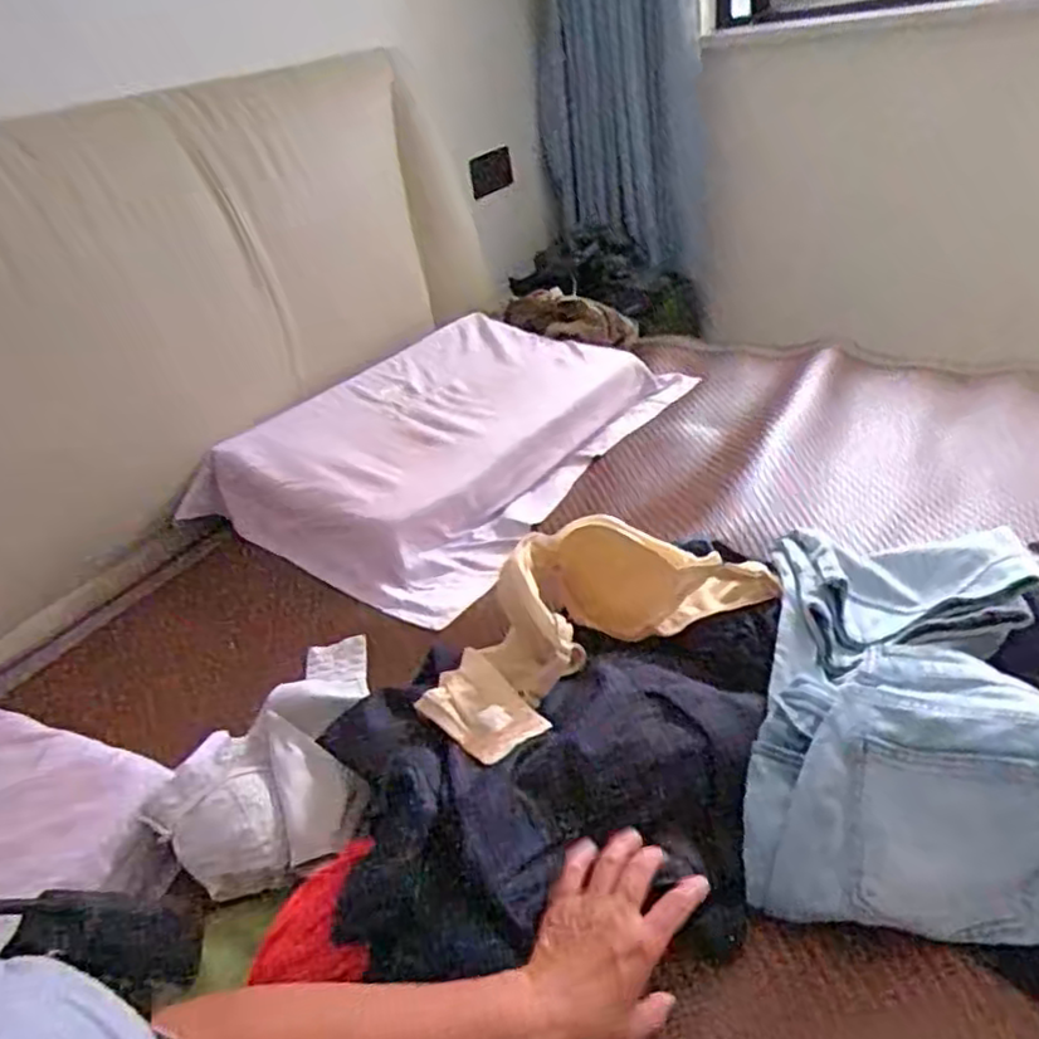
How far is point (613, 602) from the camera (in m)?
0.75
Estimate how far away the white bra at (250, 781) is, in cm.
77.0
